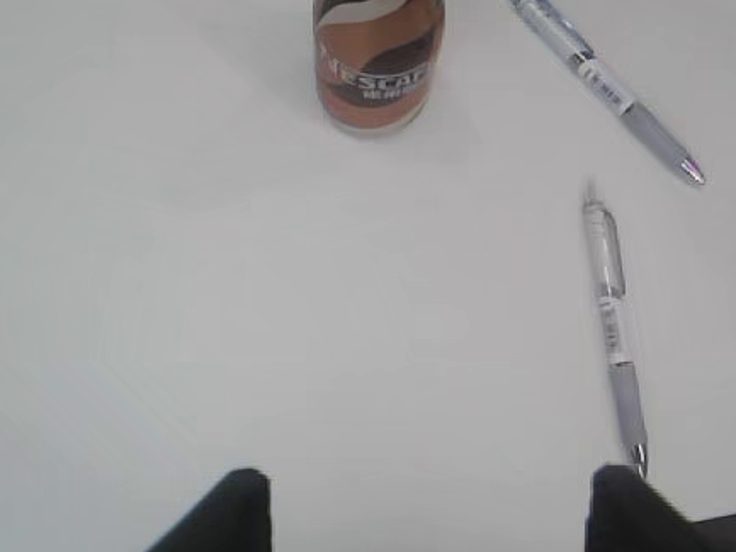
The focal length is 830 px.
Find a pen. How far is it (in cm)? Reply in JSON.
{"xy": [537, 12], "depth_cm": 44.5}
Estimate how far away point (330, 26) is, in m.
0.346
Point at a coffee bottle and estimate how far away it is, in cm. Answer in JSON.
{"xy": [378, 7], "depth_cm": 32.5}
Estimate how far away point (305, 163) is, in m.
0.419
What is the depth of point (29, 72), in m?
0.414
